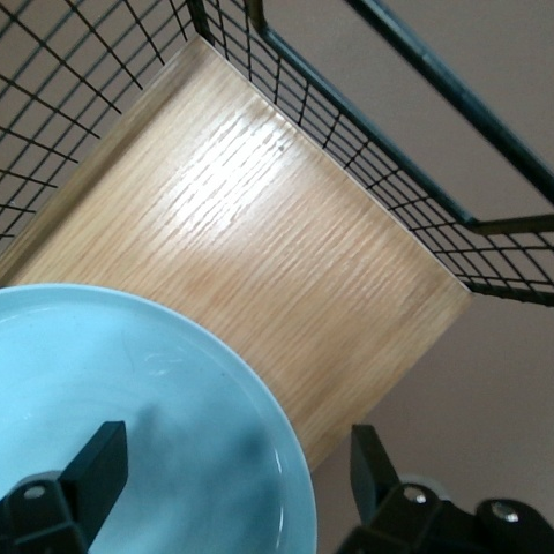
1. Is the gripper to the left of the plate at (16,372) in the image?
No
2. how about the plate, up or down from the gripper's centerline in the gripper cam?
up
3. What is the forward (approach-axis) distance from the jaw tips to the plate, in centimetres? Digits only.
1.4
